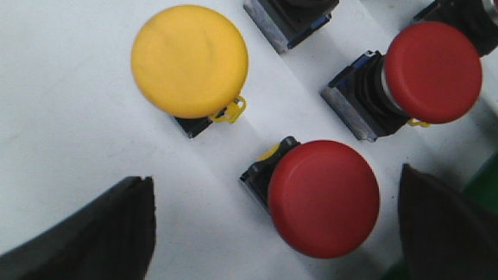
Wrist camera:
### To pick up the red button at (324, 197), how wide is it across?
About 4cm

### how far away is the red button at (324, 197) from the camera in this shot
About 14cm

